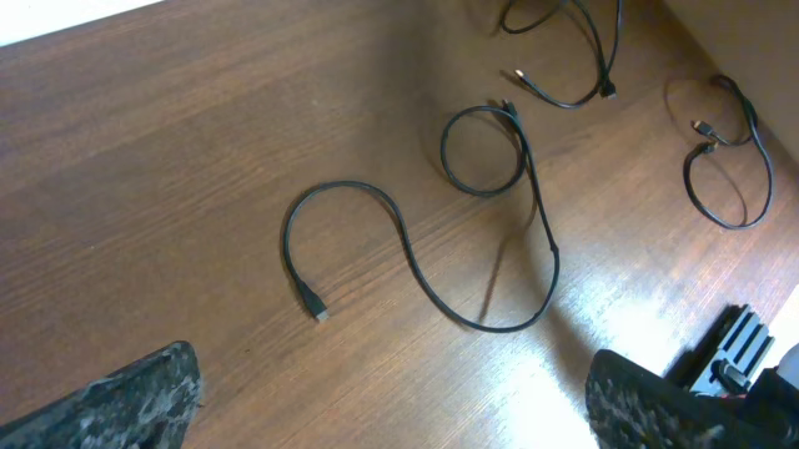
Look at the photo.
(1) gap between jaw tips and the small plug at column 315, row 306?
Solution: 33.6 cm
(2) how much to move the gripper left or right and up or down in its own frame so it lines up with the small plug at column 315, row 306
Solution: left: 8.7 cm, down: 18.6 cm
